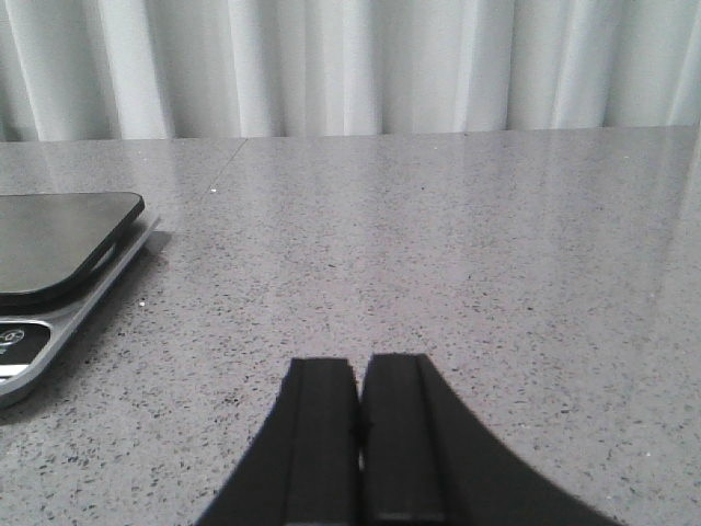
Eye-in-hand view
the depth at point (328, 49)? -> 66.2 cm.
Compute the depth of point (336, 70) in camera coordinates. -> Point (336, 70) sits about 66.9 cm away.
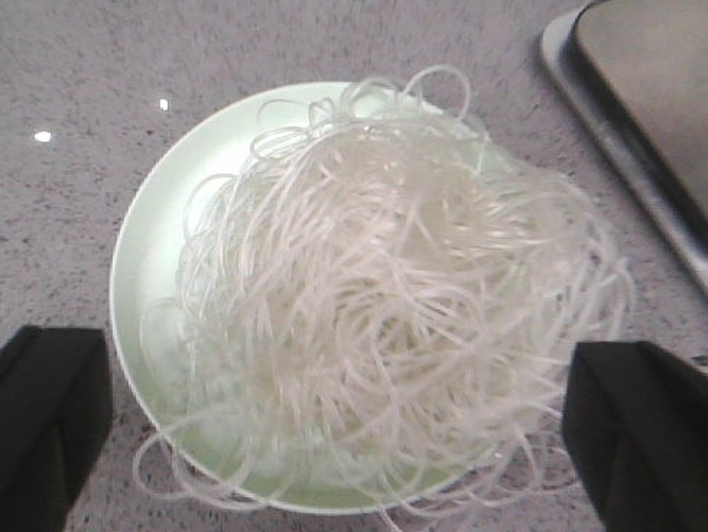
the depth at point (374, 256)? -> 24.1 cm.
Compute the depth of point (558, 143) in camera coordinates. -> Point (558, 143) sits about 34.4 cm away.
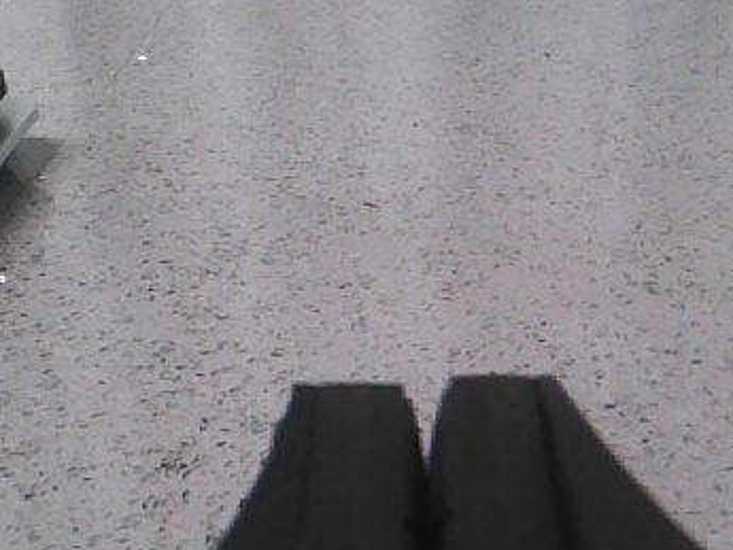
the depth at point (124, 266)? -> 33.0 cm.
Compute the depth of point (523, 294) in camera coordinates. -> Point (523, 294) sits about 30.4 cm away.
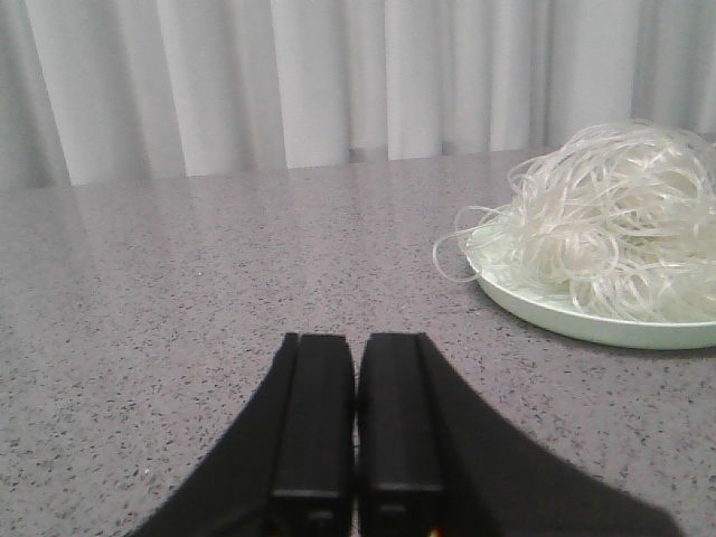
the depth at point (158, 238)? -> 49.7 cm.
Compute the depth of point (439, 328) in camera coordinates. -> Point (439, 328) sits about 31.1 cm away.
